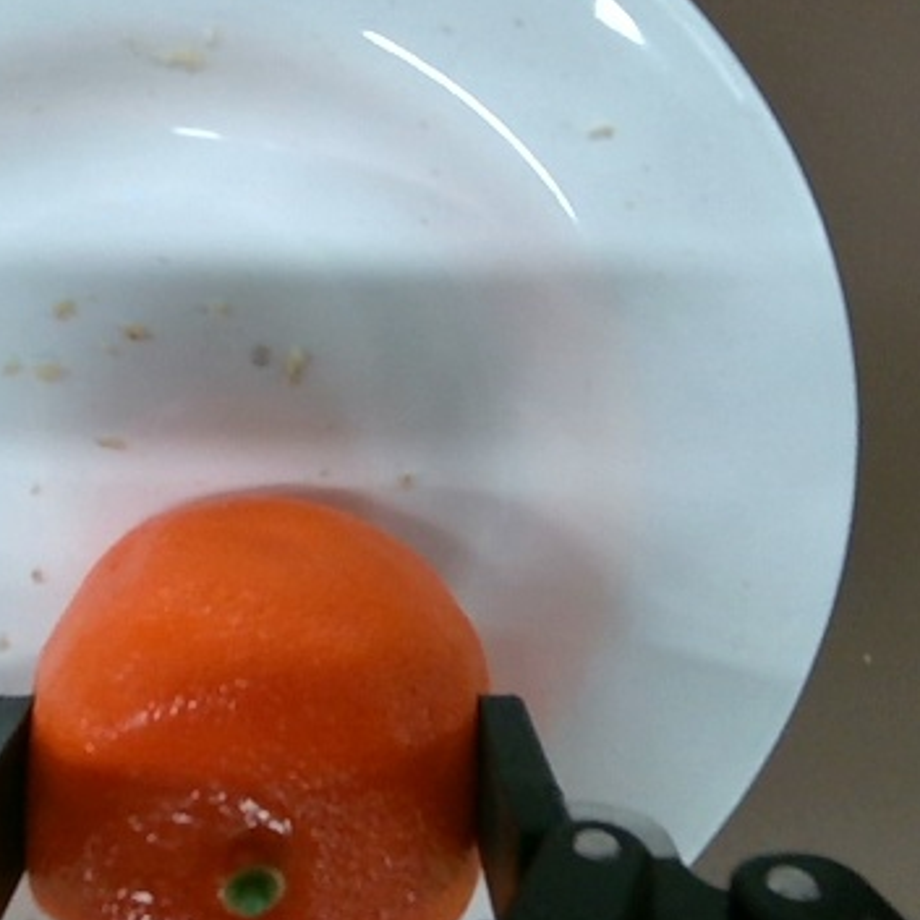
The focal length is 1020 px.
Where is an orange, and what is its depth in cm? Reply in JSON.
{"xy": [262, 673], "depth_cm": 13.3}
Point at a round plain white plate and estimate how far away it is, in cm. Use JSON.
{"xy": [11, 150], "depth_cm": 15.5}
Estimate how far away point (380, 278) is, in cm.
17.0
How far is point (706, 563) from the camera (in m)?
0.17
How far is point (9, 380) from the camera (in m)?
0.17
